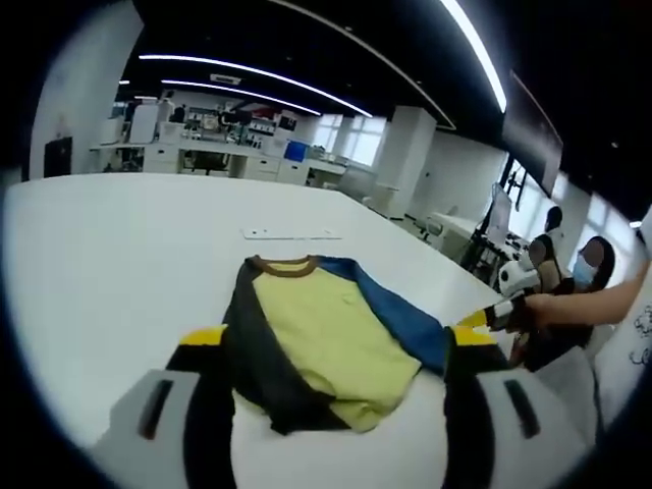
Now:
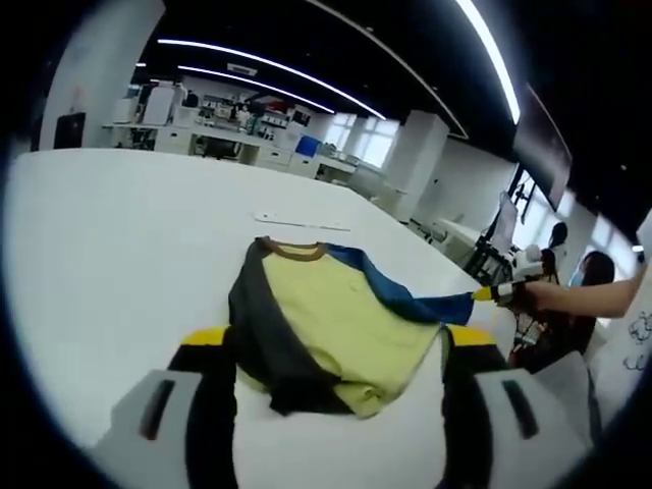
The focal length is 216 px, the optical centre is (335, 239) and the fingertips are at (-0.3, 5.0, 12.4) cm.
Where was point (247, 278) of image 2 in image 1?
[238, 302]
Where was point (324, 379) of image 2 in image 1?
[319, 400]
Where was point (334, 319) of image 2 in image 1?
[328, 336]
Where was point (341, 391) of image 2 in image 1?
[338, 409]
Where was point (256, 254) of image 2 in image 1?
[246, 276]
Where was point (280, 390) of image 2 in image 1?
[278, 413]
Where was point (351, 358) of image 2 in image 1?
[345, 376]
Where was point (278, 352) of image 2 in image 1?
[271, 377]
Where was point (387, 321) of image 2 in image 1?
[382, 333]
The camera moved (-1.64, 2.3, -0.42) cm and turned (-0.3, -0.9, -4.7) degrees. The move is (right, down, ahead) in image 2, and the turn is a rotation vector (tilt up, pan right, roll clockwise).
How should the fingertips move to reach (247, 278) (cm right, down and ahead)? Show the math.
Match in image 1: (238, 302)
Lens distortion: too large to triangulate
Depth by eye ~ 27.8 cm
Right of the camera ~ -12.3 cm
Down from the camera ~ 5.5 cm
Offset = (right, down, depth) - fingertips = (-12.3, 5.5, 27.8) - (-0.3, 5.0, 12.4) = (-12.0, 0.5, 15.4) cm
Would closing now pinch that exact spot? no
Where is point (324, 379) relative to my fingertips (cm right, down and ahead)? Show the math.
Match in image 1: (319, 400)
Lens distortion: too large to triangulate
Depth by eye ~ 17.2 cm
Right of the camera ~ -1.1 cm
Down from the camera ~ 13.2 cm
Offset = (right, down, depth) - fingertips = (-1.1, 13.2, 17.2) - (-0.3, 5.0, 12.4) = (-0.8, 8.2, 4.8) cm
Would closing now pinch that exact spot? no
